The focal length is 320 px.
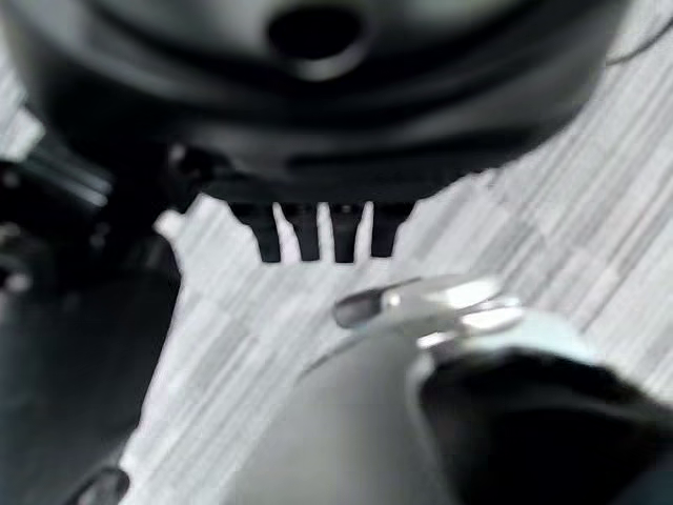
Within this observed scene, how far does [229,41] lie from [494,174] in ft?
2.17

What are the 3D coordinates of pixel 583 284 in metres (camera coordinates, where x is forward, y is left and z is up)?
(0.599, -0.468, -0.041)

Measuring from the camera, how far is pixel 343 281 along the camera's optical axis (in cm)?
58.9

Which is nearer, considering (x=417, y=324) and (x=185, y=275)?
(x=417, y=324)

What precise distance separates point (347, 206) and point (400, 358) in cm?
6.2

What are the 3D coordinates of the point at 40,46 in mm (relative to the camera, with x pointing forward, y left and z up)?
(44, 42, 31)

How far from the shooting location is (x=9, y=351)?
5.1 centimetres

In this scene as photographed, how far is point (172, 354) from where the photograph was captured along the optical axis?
2.048 feet

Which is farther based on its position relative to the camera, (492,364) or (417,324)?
(417,324)

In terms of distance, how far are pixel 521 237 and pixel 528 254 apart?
3.5cm

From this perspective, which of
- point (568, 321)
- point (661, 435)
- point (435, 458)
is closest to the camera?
point (661, 435)

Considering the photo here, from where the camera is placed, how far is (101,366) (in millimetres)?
60

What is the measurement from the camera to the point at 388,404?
10.8cm

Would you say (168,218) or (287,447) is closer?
(287,447)

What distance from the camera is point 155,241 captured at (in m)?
0.07

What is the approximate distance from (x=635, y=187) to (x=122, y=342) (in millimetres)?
832

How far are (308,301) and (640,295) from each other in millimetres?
628

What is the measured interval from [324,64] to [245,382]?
2.067 ft

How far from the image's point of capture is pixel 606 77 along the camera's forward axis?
607mm

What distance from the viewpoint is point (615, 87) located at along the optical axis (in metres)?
0.61

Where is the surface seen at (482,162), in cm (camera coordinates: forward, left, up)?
(6.3, -2.9, 2.0)

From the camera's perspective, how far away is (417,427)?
96 mm

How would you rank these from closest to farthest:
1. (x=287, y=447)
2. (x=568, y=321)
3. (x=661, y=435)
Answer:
1. (x=661, y=435)
2. (x=287, y=447)
3. (x=568, y=321)
